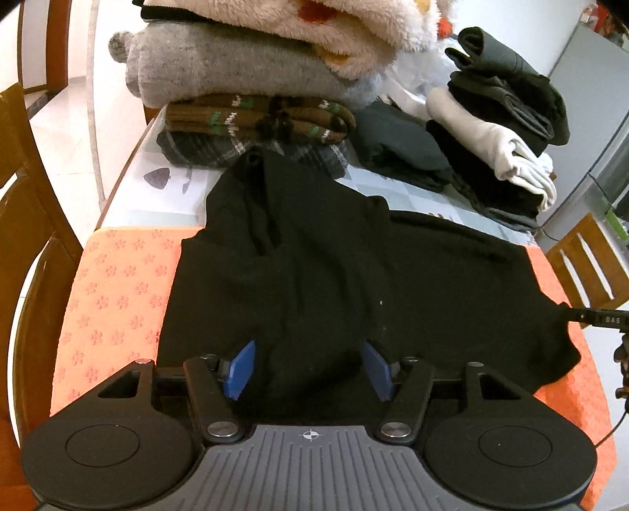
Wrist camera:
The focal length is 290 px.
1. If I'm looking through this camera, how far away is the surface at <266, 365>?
In this image, the depth of the surface at <266, 365> is roughly 18.6 centimeters.
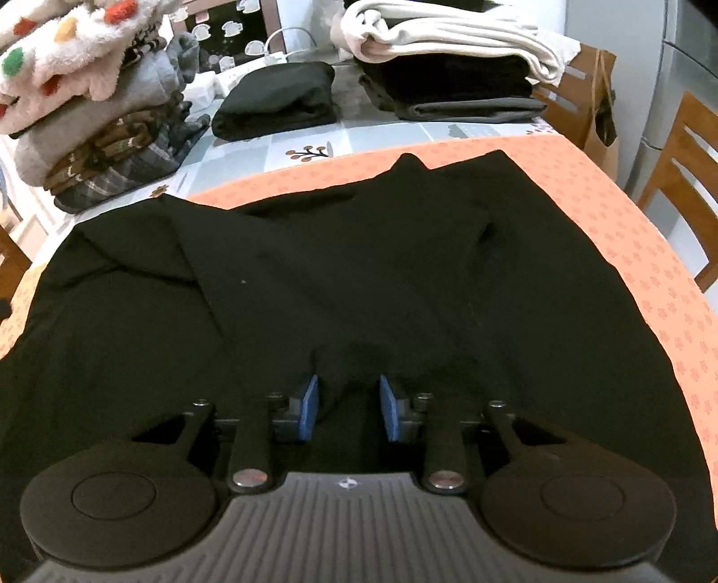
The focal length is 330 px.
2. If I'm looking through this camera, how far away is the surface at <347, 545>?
In this image, the depth of the surface at <347, 545> is roughly 4.2 centimeters.
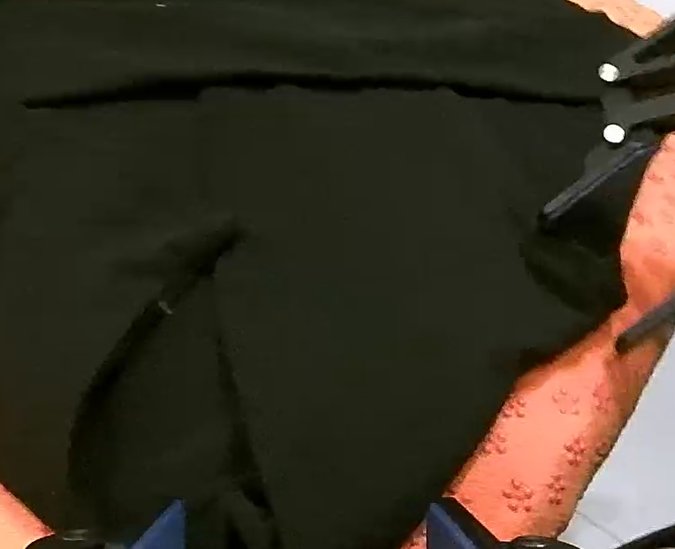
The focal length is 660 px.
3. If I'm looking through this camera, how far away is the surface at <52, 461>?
In this image, the depth of the surface at <52, 461> is roughly 17.9 centimeters.
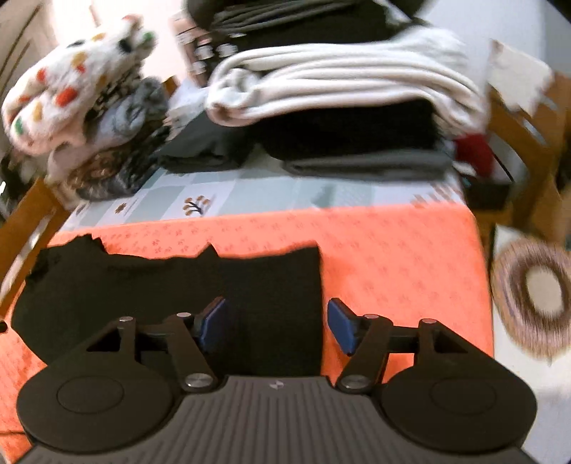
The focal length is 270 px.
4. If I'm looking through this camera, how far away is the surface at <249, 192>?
In this image, the depth of the surface at <249, 192> is roughly 35.4 centimeters.
